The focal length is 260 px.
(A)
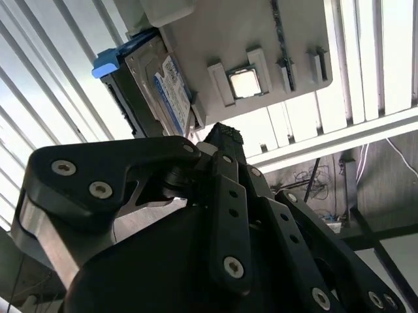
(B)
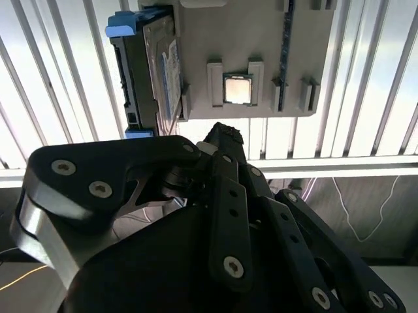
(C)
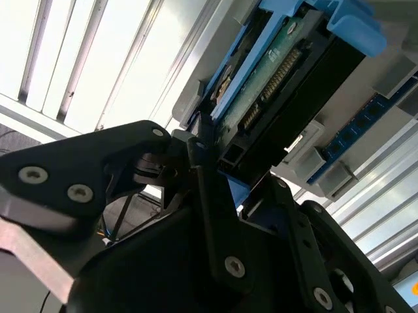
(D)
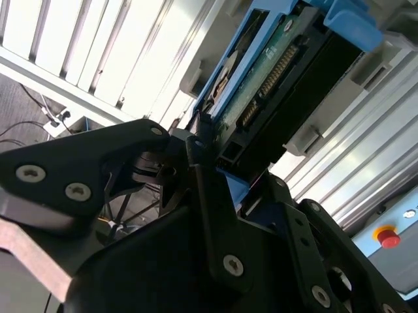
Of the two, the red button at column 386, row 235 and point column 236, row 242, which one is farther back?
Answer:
the red button at column 386, row 235
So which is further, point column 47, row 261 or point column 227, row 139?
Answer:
point column 227, row 139
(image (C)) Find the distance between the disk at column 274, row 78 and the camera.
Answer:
10.2 centimetres
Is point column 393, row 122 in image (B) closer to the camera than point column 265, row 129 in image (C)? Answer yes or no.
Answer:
no
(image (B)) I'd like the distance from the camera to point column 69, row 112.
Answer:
35.3 centimetres
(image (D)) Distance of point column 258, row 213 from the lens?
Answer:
11.6 centimetres
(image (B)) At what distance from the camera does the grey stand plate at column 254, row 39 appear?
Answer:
28.8 centimetres
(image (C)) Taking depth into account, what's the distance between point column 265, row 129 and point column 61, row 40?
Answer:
22.5 centimetres
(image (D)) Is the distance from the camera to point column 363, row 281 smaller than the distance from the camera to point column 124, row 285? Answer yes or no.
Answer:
no
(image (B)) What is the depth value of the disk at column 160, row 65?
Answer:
18.9 centimetres
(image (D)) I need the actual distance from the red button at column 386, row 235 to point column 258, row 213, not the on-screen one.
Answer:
40.6 centimetres
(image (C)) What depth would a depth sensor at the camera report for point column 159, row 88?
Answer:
25.4 centimetres
